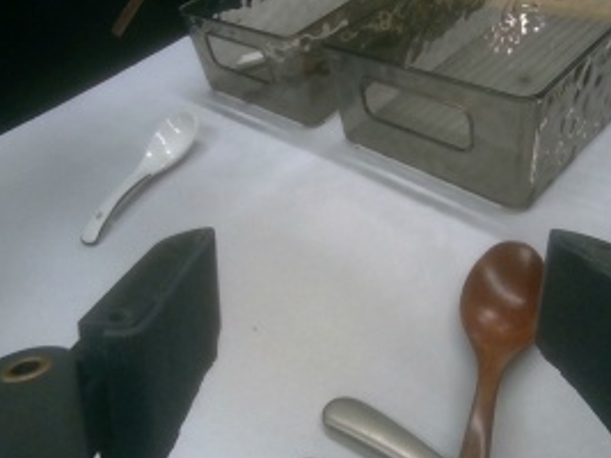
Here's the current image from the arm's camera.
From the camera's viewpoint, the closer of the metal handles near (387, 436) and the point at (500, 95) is the metal handles near (387, 436).
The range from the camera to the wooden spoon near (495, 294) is 22.8 cm.
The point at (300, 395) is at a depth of 23.8 cm.
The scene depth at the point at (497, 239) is 27.5 cm.
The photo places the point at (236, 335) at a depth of 27.2 cm.
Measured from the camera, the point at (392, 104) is 31.6 cm away.
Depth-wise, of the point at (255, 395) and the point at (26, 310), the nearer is the point at (255, 395).
